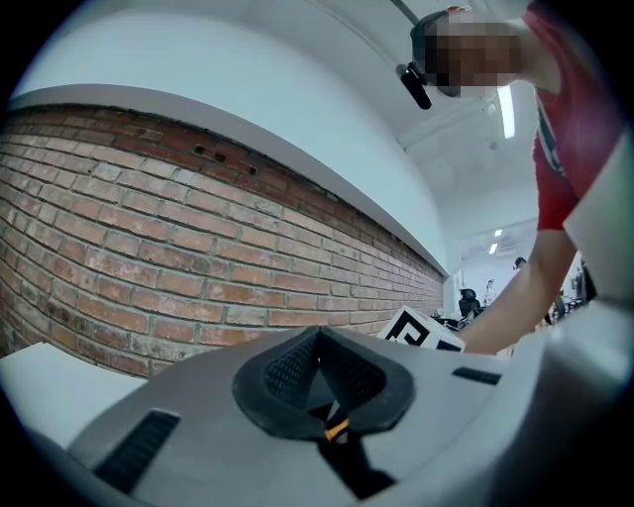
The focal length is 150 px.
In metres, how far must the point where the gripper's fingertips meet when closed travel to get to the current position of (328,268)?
0.503

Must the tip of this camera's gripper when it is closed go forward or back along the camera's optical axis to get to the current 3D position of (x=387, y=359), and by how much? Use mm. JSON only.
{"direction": "back", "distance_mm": 53}

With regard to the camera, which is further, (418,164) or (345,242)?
(418,164)

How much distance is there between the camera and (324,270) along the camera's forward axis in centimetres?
59.7

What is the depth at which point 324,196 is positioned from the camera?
0.670m

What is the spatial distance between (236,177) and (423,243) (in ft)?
4.556

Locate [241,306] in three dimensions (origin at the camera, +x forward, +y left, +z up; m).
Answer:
(0.387, 0.219, -0.153)

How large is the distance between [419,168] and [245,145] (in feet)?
9.208

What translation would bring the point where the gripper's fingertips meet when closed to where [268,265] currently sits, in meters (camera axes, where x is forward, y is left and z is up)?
(0.349, 0.163, 0.013)

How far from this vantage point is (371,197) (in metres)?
0.672

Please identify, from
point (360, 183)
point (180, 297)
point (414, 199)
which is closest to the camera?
point (180, 297)

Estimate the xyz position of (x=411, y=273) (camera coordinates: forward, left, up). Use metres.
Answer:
(1.209, -0.841, -0.186)

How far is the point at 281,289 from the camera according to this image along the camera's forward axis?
0.471 m

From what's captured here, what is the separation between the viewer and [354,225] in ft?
2.548

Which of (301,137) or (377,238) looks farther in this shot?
(377,238)

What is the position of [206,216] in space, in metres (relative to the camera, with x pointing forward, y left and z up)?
(0.367, 0.321, 0.106)

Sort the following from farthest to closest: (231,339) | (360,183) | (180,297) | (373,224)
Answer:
(373,224) → (360,183) → (231,339) → (180,297)

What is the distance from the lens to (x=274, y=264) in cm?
47.1

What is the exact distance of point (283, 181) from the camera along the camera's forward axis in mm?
546

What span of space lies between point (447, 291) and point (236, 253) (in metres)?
3.055

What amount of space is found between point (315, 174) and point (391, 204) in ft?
1.717

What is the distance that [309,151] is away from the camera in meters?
0.469

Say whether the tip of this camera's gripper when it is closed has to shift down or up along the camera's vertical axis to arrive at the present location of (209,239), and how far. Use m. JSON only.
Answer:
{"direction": "up", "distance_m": 0.093}

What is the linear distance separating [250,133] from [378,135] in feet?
3.929

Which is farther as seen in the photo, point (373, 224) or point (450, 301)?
point (450, 301)

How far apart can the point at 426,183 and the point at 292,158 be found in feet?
9.085

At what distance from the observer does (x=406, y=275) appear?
44.37 inches
